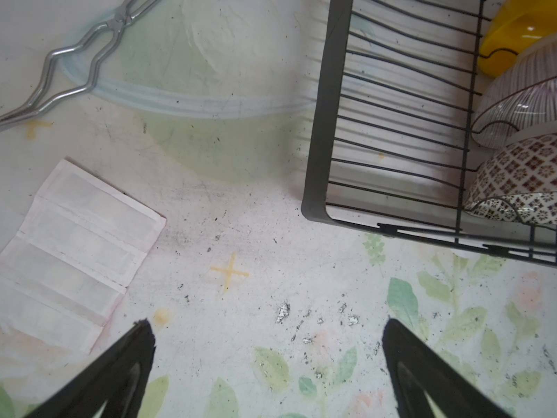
### What's the distance from my viewpoint to the surface at <189, 129>?
about 0.195m

### Pick the farther one: the paper strip at <66, 253> or the surface at <406, 208>.
the surface at <406, 208>

### Give an estimate of the distance between the surface at <406, 208> and the paper strip at <66, 253>.
about 0.299m

